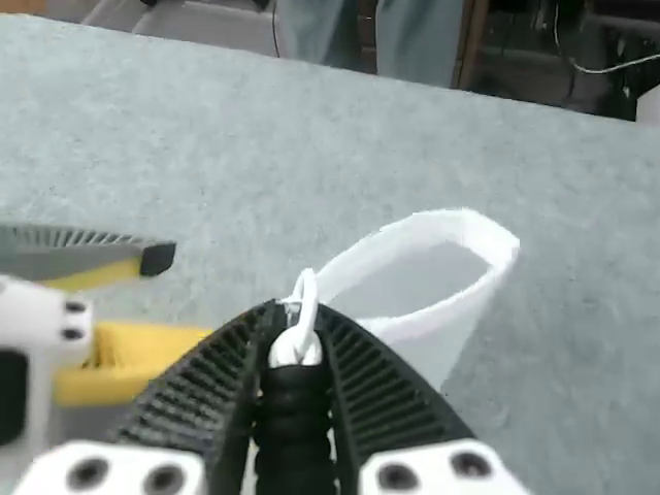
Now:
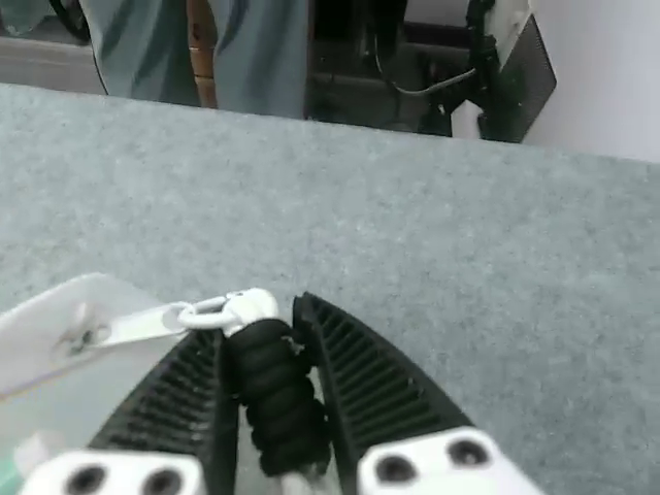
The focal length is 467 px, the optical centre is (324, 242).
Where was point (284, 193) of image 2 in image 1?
[508, 178]
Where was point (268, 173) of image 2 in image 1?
[494, 157]
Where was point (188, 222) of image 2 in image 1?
[413, 191]
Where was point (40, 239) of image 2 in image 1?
[292, 186]
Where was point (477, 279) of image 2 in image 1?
out of view
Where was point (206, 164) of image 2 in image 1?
[436, 140]
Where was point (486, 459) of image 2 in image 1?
on the gripper
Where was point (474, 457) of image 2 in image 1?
on the gripper
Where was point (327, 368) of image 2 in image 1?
on the gripper
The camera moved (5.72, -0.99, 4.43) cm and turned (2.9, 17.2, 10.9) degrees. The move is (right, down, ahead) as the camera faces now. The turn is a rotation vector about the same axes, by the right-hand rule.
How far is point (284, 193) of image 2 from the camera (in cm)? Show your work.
Same point in image 1: (508, 178)
Lens distortion: small
With the camera's turn undone = (508, 178) rotated by (-2.9, -17.2, -10.9) degrees = (347, 187)
Disparity in x = 347 - 284 = 63 px
Pixels from centre = 347 - 324 = 23 px
Depth = (focal length * move right - pixels from centre * move ahead) / disparity = (467 * 5.72 - 23 * 4.43) / 63 = (2671.24 - 101.89) / 63 = 2569.35 / 63 = 40.8 cm
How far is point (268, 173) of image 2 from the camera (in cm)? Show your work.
Same point in image 1: (494, 157)
Lens distortion: small
With the camera's turn undone = (494, 157) rotated by (-2.9, -17.2, -10.9) degrees = (331, 169)
Disparity in x = 331 - 268 = 63 px
Pixels from centre = 331 - 324 = 7 px
Depth = (focal length * move right - pixels from centre * move ahead) / disparity = (467 * 5.72 - 7 * 4.43) / 63 = (2671.24 - 31.01) / 63 = 2640.23 / 63 = 41.9 cm
